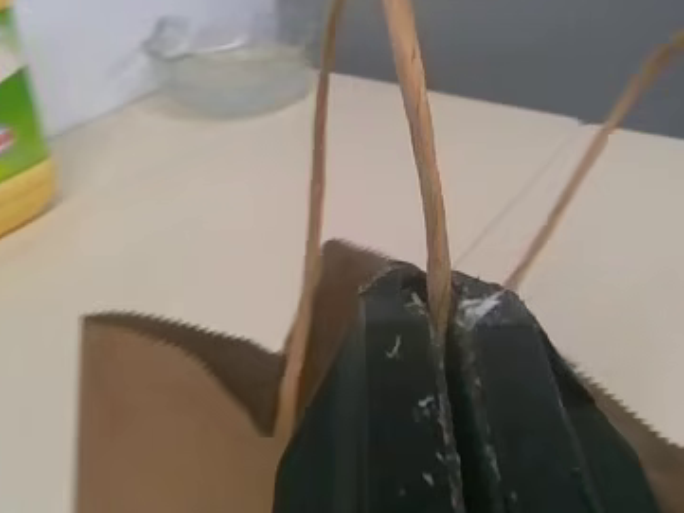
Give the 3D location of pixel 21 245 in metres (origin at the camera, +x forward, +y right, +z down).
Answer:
(0.535, -0.226, -0.008)

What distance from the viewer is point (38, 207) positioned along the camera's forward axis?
55.6 cm

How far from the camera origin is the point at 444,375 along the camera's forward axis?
0.233 feet

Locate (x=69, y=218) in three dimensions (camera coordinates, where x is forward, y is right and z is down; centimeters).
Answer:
(56.5, -20.4, -2.9)

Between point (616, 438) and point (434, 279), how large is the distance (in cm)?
2.9

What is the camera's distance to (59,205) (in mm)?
583

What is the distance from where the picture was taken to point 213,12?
0.835m

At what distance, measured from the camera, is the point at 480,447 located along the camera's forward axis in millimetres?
63

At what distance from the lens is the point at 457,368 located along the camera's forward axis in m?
0.073

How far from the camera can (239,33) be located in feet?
2.741

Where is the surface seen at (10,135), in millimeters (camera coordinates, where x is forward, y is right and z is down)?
(515, -227, -83)

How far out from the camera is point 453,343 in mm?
77

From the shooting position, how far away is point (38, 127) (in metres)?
0.540
